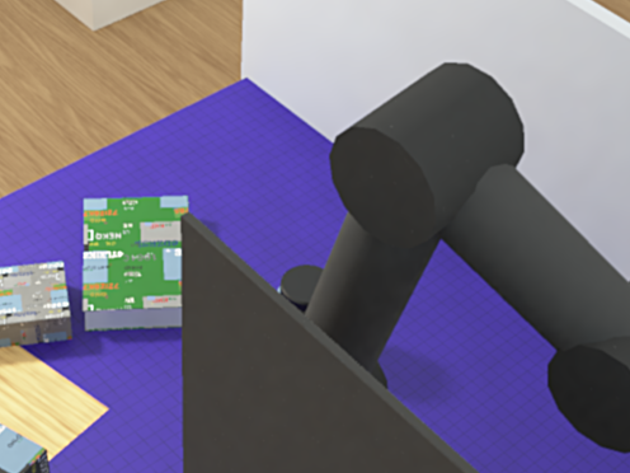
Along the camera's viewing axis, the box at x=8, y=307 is 1.57 m out.
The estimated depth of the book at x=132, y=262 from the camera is 1.64 m.
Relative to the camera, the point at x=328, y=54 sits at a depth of 1.79 m.
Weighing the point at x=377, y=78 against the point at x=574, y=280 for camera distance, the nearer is the point at x=574, y=280.
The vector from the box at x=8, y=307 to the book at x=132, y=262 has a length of 0.16 m.
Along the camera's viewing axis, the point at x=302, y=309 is 1.53 m out.
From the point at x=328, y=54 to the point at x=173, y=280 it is 0.38 m.
